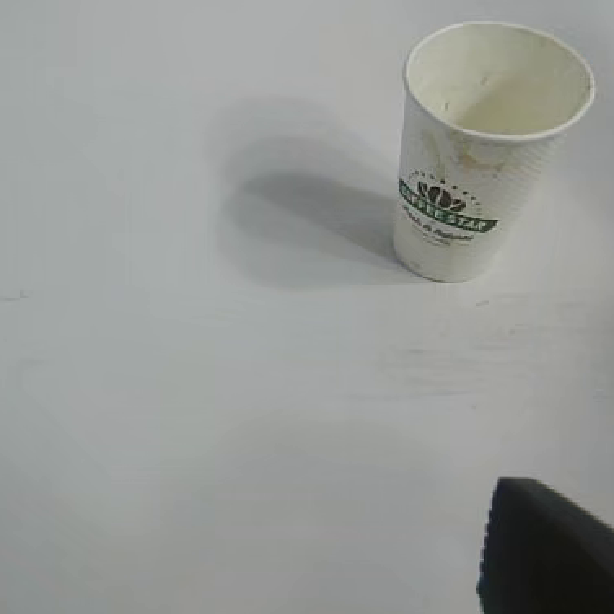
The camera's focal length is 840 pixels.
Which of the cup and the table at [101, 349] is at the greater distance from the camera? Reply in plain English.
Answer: The table sits farther back.
